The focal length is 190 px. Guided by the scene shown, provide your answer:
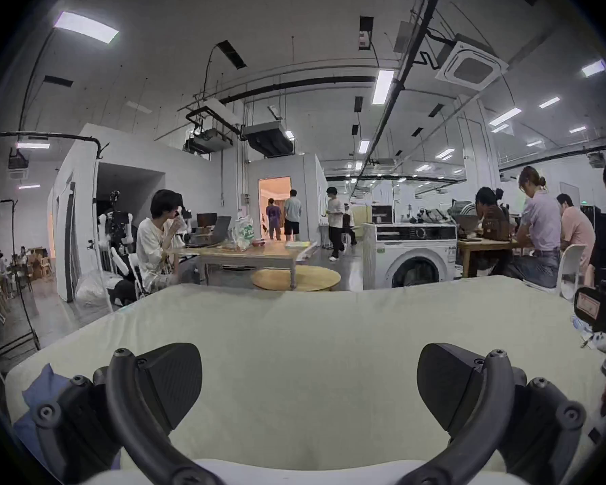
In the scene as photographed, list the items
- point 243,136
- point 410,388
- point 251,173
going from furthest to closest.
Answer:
point 251,173
point 243,136
point 410,388

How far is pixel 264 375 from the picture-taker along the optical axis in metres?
0.337

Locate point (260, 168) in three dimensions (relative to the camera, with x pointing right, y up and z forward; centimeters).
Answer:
(-142.4, 251.4, 616.1)

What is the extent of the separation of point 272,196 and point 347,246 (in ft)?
9.993

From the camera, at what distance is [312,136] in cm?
730.0

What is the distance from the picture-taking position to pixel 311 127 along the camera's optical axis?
22.460ft

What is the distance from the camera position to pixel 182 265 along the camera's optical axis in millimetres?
1528

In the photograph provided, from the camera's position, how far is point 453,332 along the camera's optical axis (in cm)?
39.4

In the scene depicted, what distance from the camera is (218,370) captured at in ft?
1.116

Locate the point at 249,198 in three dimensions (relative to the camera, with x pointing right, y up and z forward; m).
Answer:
(-1.812, 1.473, 6.254)

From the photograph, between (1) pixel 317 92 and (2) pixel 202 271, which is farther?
(1) pixel 317 92

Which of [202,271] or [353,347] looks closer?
[353,347]

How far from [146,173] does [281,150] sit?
3946 millimetres

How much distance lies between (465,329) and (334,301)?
0.497 meters

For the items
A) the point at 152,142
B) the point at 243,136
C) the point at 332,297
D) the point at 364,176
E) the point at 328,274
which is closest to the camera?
the point at 332,297

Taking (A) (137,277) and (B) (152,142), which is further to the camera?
(B) (152,142)

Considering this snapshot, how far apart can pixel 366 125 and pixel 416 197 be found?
3.502 meters

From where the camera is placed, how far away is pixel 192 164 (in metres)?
4.742

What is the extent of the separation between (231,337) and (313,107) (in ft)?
24.338

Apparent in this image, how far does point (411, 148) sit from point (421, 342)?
357.57 inches

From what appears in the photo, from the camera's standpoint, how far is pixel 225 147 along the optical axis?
5353mm

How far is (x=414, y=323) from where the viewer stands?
49.9 centimetres

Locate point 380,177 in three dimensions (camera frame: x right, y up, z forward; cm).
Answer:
(316.6, 269.1, 721.5)
